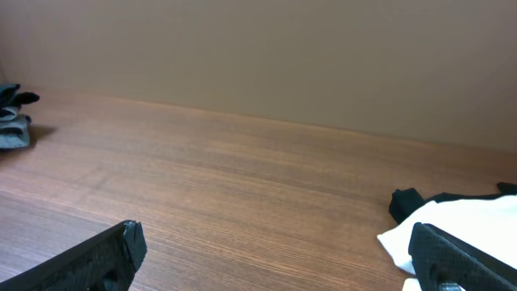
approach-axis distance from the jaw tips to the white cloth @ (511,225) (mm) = 182
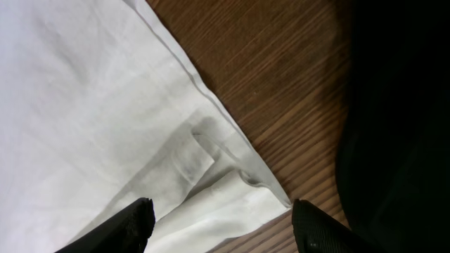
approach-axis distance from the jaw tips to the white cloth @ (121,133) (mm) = 99
